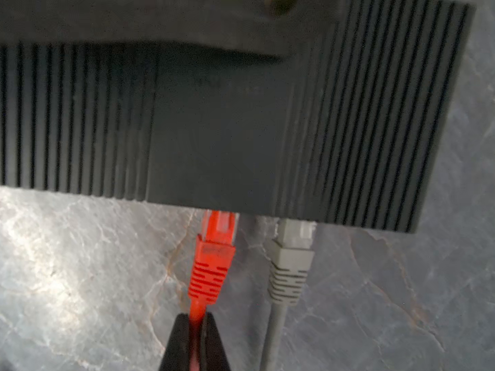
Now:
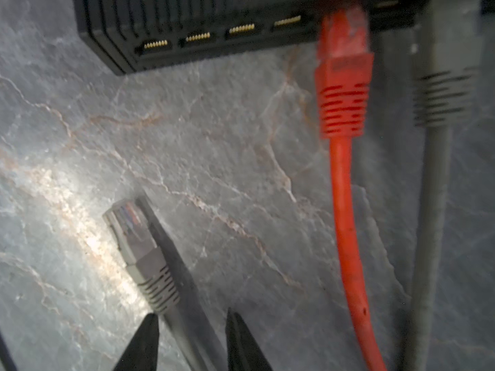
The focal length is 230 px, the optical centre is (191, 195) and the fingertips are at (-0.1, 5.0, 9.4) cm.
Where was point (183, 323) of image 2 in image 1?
out of view
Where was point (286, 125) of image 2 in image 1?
[164, 307]
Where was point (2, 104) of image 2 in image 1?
out of view
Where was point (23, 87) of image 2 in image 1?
out of view
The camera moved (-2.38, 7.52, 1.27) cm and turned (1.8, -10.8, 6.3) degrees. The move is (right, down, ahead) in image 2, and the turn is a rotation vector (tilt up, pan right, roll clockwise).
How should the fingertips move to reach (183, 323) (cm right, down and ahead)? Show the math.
In image 1: out of view, so can't triangulate
Depth by eye ≈ 10.3 cm
Right of the camera ≈ -0.4 cm
Down from the camera ≈ 5.4 cm
Offset = (right, down, depth) − fingertips = (-0.4, 5.4, 10.3) − (-0.1, 5.0, 9.4) = (-0.3, 0.4, 0.9) cm
Is that point where the fingertips would close? maybe
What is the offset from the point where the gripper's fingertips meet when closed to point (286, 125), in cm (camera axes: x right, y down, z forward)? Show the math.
In image 1: (164, 307)
Lens distortion: small
With the camera's turn undone = (164, 307) rotated by (-1.8, 10.8, -6.3) degrees = (220, 316)
Disparity in y = 316 − 125 = 191 px
Pixels from centre = 316 − 195 = 121 px
Depth = (focal length × move down − pixels from centre × move ahead) / disparity = (230 × 7.52 − 121 × 1.27) / 191 = (1729.6 − 153.67) / 191 = 1575.93 / 191 = 8.3 cm
Right of the camera ≈ 3.4 cm
Down from the camera ≈ -2.3 cm
Offset = (right, down, depth) − fingertips = (3.4, -2.3, 8.3) − (-0.1, 5.0, 9.4) = (3.5, -7.3, -1.1) cm
Is that point where the fingertips would close? no
